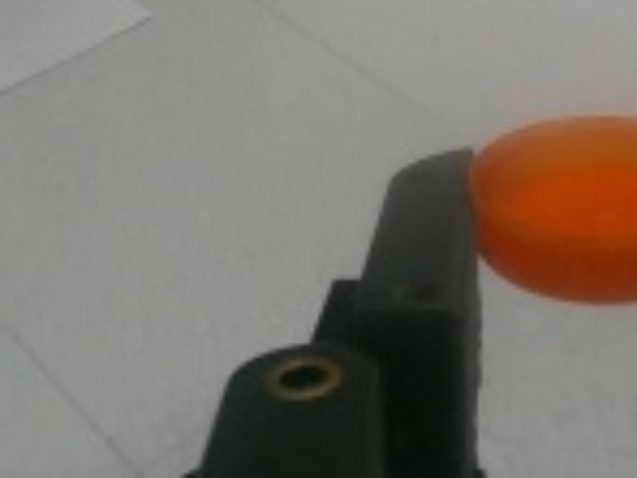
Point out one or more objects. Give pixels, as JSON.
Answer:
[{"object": "shallow orange cap", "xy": [600, 200]}]

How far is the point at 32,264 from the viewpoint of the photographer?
0.625ft

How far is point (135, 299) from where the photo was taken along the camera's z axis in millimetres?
183

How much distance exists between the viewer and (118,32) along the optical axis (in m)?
0.23

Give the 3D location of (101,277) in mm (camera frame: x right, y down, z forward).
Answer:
(-39, 7, 187)

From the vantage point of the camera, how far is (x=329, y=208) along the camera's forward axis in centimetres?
19.2

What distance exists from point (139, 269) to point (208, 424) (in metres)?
0.04

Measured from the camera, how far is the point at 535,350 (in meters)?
0.17

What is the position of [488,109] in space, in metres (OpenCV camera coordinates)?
(0.038, -0.029, 0.206)

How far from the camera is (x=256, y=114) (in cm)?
21.2

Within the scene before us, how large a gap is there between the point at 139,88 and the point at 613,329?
0.12m

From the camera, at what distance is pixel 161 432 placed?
0.17 metres

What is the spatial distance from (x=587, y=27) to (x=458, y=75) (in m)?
0.04

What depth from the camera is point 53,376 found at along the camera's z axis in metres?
0.17

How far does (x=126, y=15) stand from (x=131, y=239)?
72mm
